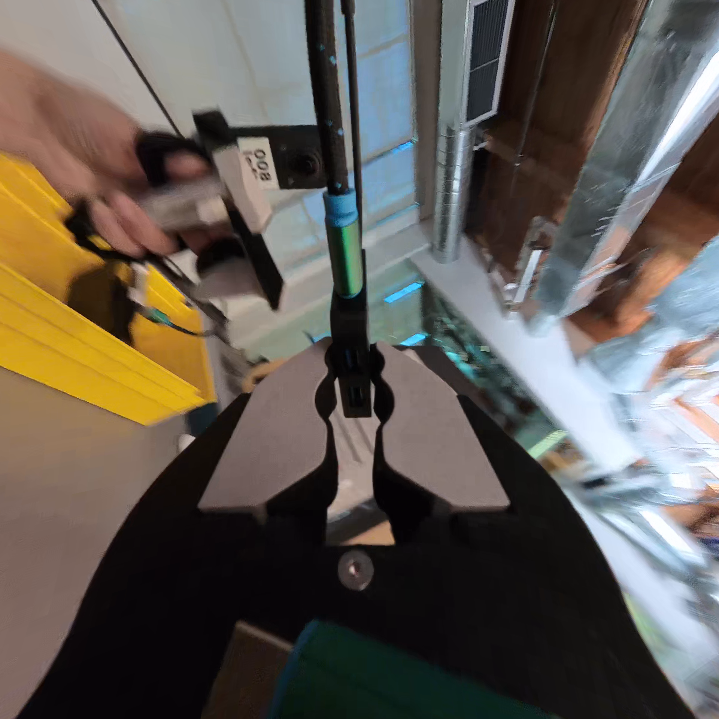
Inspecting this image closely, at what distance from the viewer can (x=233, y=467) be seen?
7.2 cm

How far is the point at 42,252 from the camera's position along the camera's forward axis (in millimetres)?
388

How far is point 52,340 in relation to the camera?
0.285 metres

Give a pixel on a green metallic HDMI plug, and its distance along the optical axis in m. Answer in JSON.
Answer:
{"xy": [346, 257], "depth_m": 0.095}

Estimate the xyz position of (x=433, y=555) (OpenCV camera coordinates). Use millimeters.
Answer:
(13, 34, 52)

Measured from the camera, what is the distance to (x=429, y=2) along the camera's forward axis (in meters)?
2.306

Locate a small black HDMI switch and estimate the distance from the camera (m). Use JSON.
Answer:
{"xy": [354, 393], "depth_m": 0.128}

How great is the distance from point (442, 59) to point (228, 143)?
9.465 ft

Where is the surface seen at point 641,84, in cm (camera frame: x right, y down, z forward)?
(122.3, -119.3, 130.8)

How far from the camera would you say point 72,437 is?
32.3 cm

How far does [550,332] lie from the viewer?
294.7 cm

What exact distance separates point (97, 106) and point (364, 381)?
0.231m

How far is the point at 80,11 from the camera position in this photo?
1676 millimetres

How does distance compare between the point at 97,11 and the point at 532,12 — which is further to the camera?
the point at 532,12

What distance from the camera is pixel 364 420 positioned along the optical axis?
496 mm

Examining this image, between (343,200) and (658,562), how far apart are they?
404.7 cm

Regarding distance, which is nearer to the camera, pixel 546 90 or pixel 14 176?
pixel 14 176

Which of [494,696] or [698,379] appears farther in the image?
[698,379]

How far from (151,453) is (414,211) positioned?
398.4cm
